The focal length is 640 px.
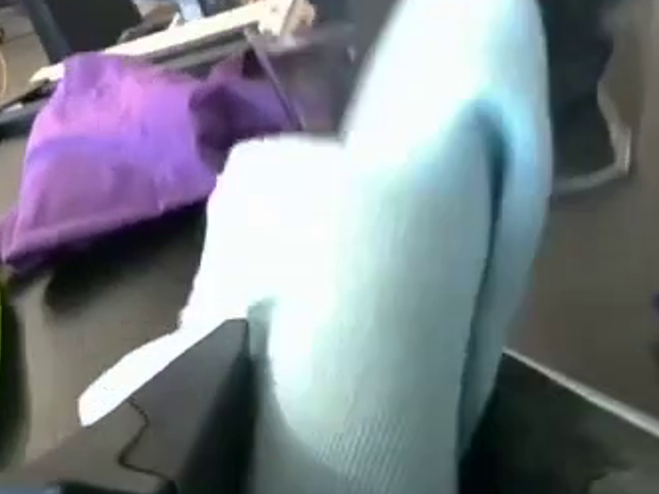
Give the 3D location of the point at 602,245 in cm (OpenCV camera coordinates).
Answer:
(11.1, -0.1, 27.2)

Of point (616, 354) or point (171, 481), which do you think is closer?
point (171, 481)

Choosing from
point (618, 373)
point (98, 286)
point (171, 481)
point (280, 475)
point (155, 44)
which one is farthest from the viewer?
point (155, 44)

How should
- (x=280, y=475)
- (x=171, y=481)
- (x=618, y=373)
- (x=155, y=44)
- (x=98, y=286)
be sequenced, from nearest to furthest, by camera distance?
(x=171, y=481) → (x=280, y=475) → (x=618, y=373) → (x=98, y=286) → (x=155, y=44)

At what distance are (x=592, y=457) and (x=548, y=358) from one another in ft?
0.593

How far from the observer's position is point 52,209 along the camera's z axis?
14.98 inches

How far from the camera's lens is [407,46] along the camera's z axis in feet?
0.266

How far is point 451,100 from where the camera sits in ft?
0.246

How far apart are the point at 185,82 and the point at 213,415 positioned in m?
0.350

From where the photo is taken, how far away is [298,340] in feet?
0.256

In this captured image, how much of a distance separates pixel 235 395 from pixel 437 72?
0.047m

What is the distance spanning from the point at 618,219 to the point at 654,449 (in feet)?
0.773

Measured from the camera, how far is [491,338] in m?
0.082

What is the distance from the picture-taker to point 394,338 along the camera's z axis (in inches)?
2.92

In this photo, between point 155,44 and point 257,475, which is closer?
point 257,475

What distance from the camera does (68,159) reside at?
0.388 meters

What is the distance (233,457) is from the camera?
0.080 metres

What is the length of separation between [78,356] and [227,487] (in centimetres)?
26.0

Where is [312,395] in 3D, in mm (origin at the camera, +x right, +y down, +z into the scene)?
(-2, 18, 76)

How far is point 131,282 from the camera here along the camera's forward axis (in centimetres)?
35.0

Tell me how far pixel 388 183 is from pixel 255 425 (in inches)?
1.39

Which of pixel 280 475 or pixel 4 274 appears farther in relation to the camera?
pixel 4 274

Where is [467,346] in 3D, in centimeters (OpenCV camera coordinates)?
(1.7, 1.2, 8.1)
